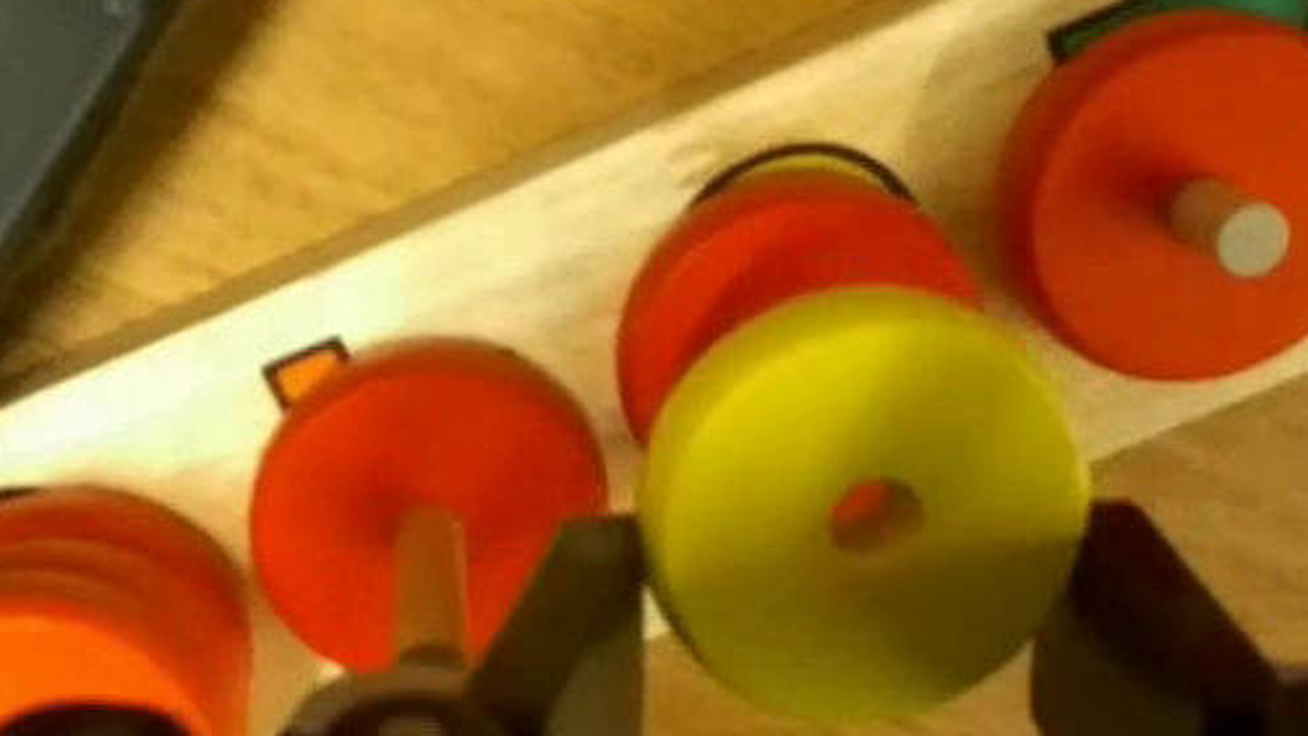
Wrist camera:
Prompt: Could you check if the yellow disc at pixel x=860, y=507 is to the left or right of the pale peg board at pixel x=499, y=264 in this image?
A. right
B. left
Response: A. right

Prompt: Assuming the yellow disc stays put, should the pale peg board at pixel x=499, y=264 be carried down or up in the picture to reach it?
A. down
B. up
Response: A. down

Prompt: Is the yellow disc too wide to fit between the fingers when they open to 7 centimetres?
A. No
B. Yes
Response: A. No

